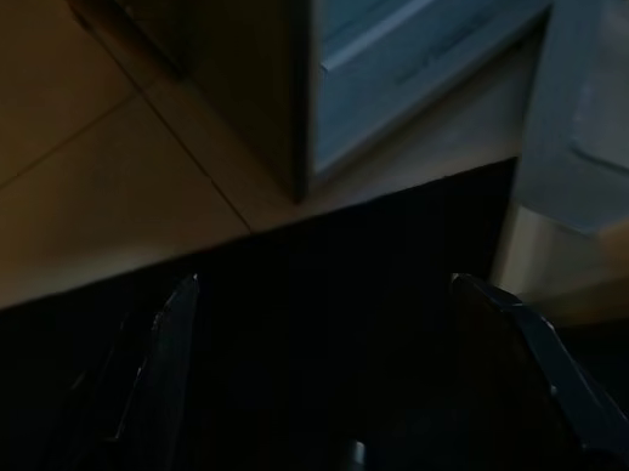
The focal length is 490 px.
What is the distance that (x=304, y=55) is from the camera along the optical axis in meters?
0.350

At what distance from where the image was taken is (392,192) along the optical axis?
68.1cm

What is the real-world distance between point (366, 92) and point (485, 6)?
17.7 cm

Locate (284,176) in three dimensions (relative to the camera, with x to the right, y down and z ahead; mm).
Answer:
(-36, -73, 603)

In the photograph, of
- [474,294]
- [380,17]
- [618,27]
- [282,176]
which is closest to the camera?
[474,294]

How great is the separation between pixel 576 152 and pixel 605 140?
1.7cm

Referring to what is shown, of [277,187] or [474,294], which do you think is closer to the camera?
[474,294]

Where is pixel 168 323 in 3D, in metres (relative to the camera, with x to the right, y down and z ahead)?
(-0.026, 0.016, 0.084)

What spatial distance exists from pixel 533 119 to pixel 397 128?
0.367 meters

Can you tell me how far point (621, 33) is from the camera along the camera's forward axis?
306 millimetres

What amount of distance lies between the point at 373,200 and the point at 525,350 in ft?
1.985

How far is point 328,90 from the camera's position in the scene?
479 millimetres

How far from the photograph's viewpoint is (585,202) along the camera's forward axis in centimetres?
31.1

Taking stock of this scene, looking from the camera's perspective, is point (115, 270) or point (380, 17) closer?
point (380, 17)

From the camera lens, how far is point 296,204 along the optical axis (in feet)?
2.217

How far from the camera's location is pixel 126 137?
0.732 meters

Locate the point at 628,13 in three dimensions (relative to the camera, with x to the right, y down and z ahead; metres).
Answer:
(0.199, -0.141, 0.312)

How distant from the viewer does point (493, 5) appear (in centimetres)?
58.5

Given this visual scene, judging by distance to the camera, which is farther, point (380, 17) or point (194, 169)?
point (194, 169)

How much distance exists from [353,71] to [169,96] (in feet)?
1.239

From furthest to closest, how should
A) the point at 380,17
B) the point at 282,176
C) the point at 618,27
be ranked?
the point at 282,176
the point at 380,17
the point at 618,27

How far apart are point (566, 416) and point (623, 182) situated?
0.261 meters

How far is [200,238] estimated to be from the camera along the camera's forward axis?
2.199 feet
